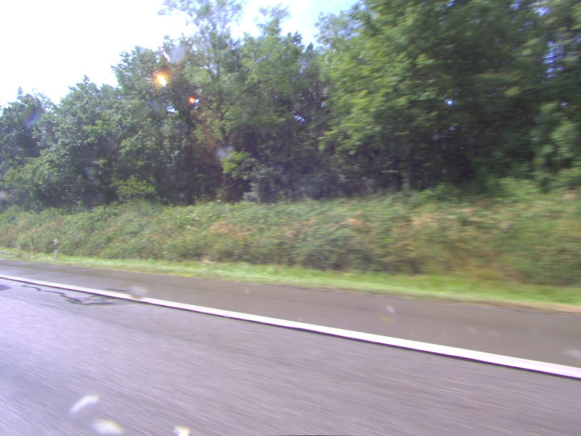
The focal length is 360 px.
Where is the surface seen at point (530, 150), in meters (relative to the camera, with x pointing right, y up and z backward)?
(8.85, 2.38, -12.69)

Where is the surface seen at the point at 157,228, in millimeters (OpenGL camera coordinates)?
(-7070, -555, -19394)

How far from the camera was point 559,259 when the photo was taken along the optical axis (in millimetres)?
8585

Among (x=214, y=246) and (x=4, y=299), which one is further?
(x=214, y=246)

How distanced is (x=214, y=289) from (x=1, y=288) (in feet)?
17.5

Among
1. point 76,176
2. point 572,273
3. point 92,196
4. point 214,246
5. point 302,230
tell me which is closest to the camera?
point 572,273

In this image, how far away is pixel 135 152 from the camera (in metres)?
28.5

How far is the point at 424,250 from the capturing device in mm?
10735

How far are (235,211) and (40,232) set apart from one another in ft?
54.0

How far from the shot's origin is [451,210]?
1131 centimetres

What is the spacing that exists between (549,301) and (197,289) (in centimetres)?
826

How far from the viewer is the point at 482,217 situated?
10969 millimetres

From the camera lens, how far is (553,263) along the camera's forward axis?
8690mm

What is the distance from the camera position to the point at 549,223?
9.61 meters

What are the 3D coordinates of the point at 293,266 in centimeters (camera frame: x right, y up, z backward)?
(12, -167, -1285)

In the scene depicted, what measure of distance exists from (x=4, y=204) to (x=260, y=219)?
38.5 m

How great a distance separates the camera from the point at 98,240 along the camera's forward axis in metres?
21.0

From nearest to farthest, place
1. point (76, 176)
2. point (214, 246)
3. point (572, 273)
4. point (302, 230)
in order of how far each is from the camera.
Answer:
point (572, 273)
point (302, 230)
point (214, 246)
point (76, 176)

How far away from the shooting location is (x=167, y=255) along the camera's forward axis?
16916 mm

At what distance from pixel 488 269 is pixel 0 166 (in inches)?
1992

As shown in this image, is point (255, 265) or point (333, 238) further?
point (255, 265)

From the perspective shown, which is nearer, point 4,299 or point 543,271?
point 4,299

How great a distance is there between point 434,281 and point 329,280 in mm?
2942
